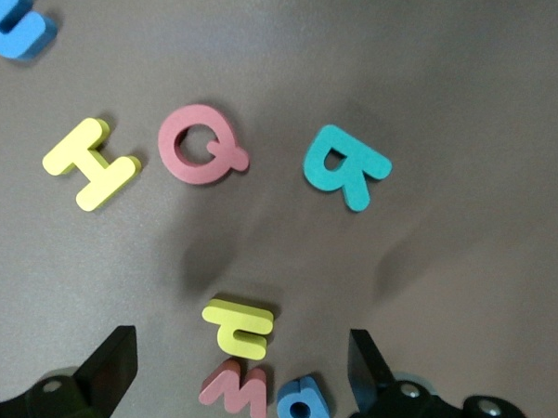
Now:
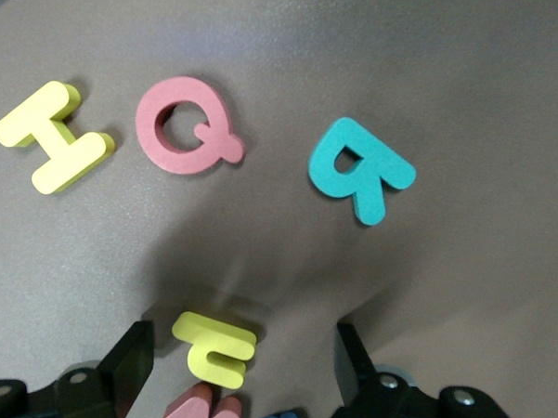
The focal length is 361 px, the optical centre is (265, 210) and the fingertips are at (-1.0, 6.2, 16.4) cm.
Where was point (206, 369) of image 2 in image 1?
[233, 345]
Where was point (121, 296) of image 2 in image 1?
[156, 291]
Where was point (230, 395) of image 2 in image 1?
[256, 366]
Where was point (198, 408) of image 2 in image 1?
[230, 379]
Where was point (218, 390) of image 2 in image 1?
[245, 362]
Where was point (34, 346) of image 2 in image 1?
[85, 341]
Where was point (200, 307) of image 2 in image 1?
[224, 294]
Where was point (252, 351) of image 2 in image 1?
[270, 326]
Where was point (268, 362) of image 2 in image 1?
[285, 335]
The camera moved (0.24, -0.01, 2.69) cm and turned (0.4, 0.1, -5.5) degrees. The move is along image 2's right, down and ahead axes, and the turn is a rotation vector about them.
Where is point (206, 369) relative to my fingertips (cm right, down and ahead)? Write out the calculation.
In image 1: (233, 345)
Lens distortion: small
Corrected for the turn = (233, 345) rotated by (-0.4, -0.1, 5.5) degrees = (219, 344)
Shift in y = 344 − 369 = -25 px
Pixels from centre = 344 − 210 = 134 px
Depth = (focal length × move down − pixels from centre × move ahead) ÷ shift = (361 × (-0.01) − 134 × 2.69) ÷ (-25) = (-3.61 − 360.46) ÷ (-25) = -364.07 ÷ (-25) = 14.6 cm
Right of the camera = (x − centre x) × depth ÷ focal length = (206 − 265) × 14.6 ÷ 361 = -2.4 cm
Down from the camera = (y − centre y) × depth ÷ focal length = (369 − 210) × 14.6 ÷ 361 = 6.4 cm
Offset = (right, down, depth) − fingertips = (-2.4, 6.4, 14.6) − (-1.0, 6.2, 16.4) = (-1.4, 0.2, -1.8) cm
Would the fingertips close on that exact spot? yes
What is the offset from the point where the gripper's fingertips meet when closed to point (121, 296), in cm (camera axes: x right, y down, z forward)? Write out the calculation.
In image 1: (156, 291)
Lens distortion: small
Corrected for the turn = (156, 291) rotated by (-0.4, -0.1, 5.5) degrees = (148, 283)
Shift in x = 148 − 121 = 27 px
Pixels from centre = 148 − 265 = -117 px
Depth = (focal length × move right − pixels from centre × move ahead) ÷ shift = (361 × 0.24 − (-117) × 2.69) ÷ 27 = (86.64 − (-314.73)) ÷ 27 = 401.37 ÷ 27 = 14.9 cm
Right of the camera = (x − centre x) × depth ÷ focal length = (121 − 265) × 14.9 ÷ 361 = -5.9 cm
Down from the camera = (y − centre y) × depth ÷ focal length = (296 − 210) × 14.9 ÷ 361 = 3.5 cm
Offset = (right, down, depth) − fingertips = (-5.9, 3.5, 14.9) − (-1.0, 6.2, 16.4) = (-4.9, -2.7, -1.5) cm
Would the fingertips close on that exact spot? no
